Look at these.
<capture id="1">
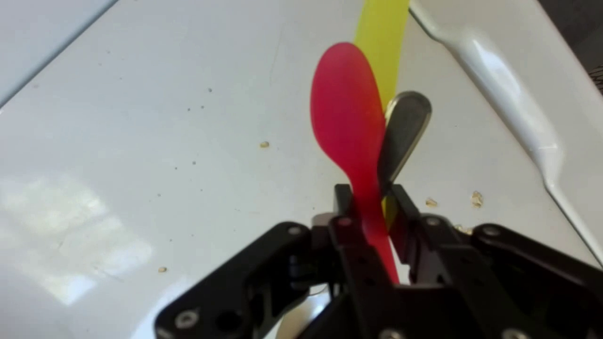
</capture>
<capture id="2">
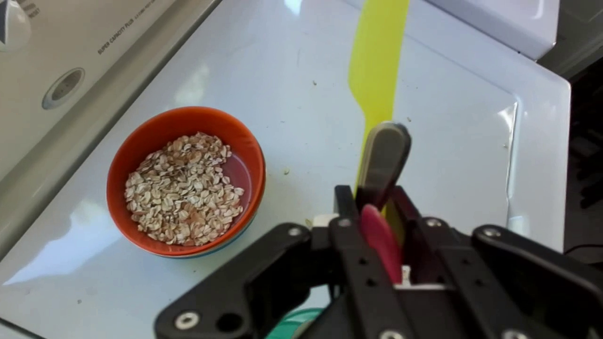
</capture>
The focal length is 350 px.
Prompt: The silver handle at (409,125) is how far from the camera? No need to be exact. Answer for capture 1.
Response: 173 millimeters

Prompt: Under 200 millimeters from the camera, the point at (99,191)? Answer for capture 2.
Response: no

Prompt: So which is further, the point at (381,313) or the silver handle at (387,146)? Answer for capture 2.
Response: the silver handle at (387,146)

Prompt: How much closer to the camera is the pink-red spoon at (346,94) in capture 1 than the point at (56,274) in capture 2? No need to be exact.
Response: 120 millimeters

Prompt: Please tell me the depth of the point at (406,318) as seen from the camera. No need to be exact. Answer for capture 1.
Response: 75 millimeters

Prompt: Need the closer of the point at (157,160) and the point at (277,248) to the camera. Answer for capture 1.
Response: the point at (277,248)

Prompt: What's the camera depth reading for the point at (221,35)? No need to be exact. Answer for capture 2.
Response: 421 millimeters

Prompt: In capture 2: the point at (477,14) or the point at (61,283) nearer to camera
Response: the point at (61,283)

